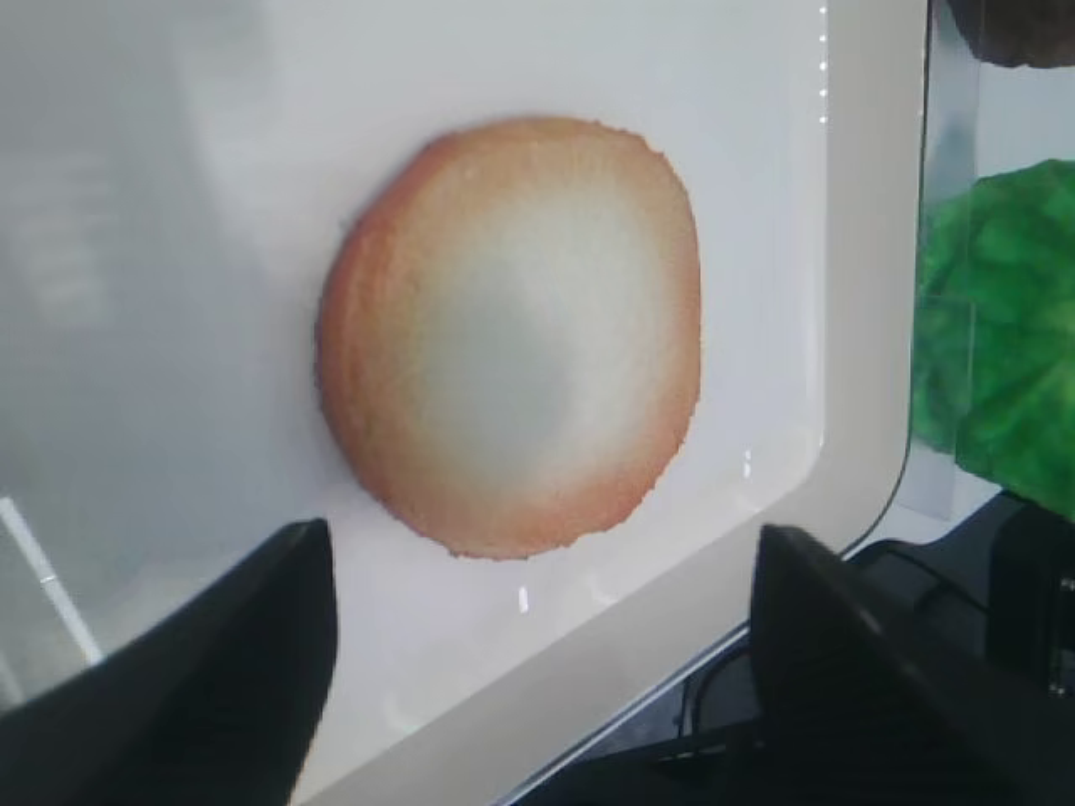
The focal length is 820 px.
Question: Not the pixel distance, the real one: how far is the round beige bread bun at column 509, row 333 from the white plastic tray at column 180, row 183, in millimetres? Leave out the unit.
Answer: 66

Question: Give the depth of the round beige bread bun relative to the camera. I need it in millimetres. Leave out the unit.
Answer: 167

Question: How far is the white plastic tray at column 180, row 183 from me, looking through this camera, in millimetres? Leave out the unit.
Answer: 139

